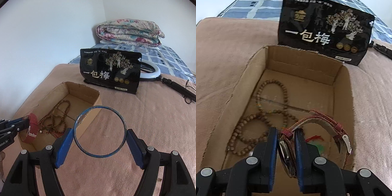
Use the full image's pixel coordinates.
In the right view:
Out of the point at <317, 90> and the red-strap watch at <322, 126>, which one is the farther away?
That's the point at <317, 90>.
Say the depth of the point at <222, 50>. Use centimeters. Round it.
About 33 cm.
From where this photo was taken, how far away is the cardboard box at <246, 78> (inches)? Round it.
9 in or so.
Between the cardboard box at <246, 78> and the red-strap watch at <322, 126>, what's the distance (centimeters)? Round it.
It comes to 16 cm.
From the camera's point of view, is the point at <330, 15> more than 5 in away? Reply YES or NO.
YES
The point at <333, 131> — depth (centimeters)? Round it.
Close to 12 cm.
